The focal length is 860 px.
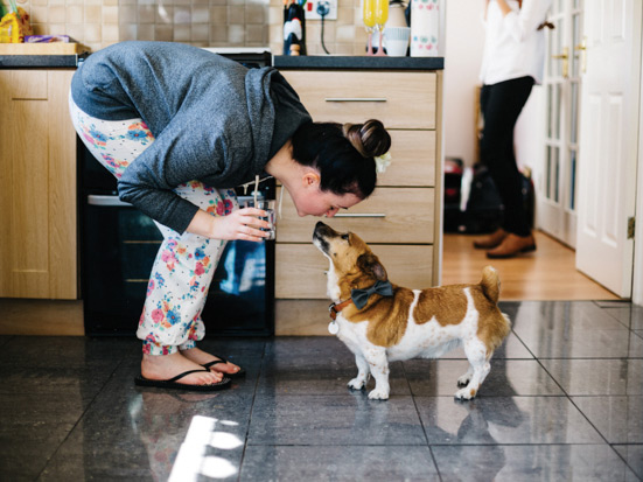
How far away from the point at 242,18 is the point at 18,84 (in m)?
0.95

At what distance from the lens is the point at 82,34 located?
3.38 meters

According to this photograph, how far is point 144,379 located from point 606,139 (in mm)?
2303

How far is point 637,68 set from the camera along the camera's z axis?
3.34 m

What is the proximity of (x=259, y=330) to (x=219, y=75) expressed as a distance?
1200 millimetres

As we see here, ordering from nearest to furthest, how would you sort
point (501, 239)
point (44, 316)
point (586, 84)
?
point (44, 316) < point (586, 84) < point (501, 239)

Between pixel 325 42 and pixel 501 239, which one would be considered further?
pixel 501 239

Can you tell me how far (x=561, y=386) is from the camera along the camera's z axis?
2.40 meters

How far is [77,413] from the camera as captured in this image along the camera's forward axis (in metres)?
2.18

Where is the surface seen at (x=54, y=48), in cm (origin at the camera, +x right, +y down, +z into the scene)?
(-90, -65, 291)

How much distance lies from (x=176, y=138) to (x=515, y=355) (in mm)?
1360

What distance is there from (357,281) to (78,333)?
1.20 metres

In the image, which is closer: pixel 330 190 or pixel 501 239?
pixel 330 190

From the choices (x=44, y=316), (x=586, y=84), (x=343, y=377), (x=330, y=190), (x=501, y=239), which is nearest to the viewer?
(x=330, y=190)

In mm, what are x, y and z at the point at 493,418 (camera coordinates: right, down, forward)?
(428, 442, 2146)

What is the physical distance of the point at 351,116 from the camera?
2.85 meters

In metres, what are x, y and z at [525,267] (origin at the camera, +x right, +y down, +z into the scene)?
(1.00, 0.13, 4.22)

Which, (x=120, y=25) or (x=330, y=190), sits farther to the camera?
(x=120, y=25)

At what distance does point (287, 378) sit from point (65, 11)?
71.2 inches

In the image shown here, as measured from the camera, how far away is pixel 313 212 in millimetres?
2088

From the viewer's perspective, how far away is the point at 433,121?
2.85 metres

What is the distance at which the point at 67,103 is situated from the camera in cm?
281

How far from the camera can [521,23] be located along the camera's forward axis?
4085 mm
